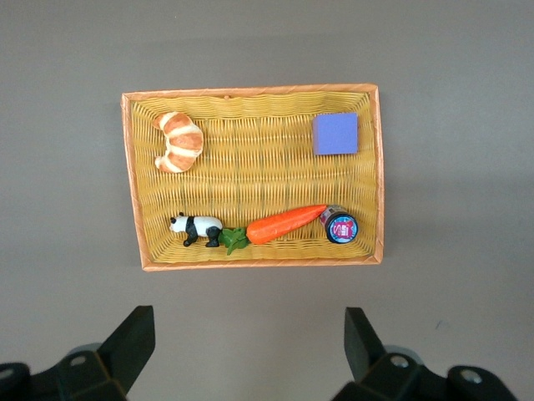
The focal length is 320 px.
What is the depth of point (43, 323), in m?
0.613
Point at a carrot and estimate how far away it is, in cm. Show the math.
Location: (271, 227)
Edges: (247, 236), (324, 210)
Apparent size = √((324 - 247)² + (236 - 210)²) = 81 px
True size ≈ 13.9 cm
Depth = focal length · true size / apparent size = 320 · 13.9 / 81 = 54.9 cm
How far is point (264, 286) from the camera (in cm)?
60.0
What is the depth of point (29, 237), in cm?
59.0
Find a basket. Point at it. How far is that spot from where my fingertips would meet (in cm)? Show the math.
Where the fingertips would meet: at (249, 326), depth ≈ 16.4 cm
Basket: at (256, 170), depth ≈ 56.9 cm
Forward = object depth - fingertip depth = 56.9 - 16.4 = 40.5 cm
Right of the fingertips ≈ -1.3 cm
Down from the fingertips ≈ -12.0 cm
Total distance = √(forward² + right² + down²) = √(40.5² + (-1.3)² + (-12.0)²) = 42.3 cm
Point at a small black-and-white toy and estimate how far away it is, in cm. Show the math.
Location: (197, 225)
Edges: (170, 227), (219, 234)
Apparent size = √((219 - 170)² + (234 - 227)²) = 49 px
True size ≈ 8.5 cm
Depth = focal length · true size / apparent size = 320 · 8.5 / 49 = 55.5 cm
